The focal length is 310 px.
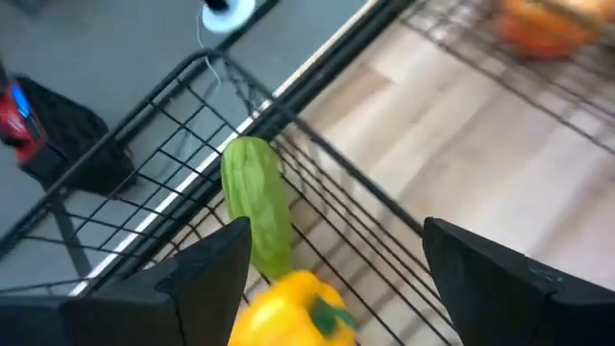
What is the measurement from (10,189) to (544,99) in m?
2.211

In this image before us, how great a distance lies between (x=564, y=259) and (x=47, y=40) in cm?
269.3

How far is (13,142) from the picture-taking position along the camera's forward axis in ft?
3.692

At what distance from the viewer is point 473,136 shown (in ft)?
0.885

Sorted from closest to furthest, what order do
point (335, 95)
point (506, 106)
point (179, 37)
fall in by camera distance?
point (506, 106) < point (335, 95) < point (179, 37)

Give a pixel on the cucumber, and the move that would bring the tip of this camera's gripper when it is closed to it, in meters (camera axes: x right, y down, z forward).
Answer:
[257,208], offset (-0.053, 0.007, 0.140)

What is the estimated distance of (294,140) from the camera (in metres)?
0.315

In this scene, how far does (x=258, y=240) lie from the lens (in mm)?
246

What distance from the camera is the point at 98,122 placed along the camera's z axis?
1493 mm

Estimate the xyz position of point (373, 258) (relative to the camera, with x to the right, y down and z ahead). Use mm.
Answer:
(53, 69, 261)

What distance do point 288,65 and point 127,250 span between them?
1.194 m

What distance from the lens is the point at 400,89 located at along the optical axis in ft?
0.988

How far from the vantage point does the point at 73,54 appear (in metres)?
1.838

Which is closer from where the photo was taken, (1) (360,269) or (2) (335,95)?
(1) (360,269)

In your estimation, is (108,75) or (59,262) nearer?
(59,262)

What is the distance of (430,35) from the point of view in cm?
30.8

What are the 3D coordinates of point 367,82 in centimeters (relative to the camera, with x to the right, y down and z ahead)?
(5.8, -9.4, 31.3)

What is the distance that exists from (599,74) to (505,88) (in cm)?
6.9
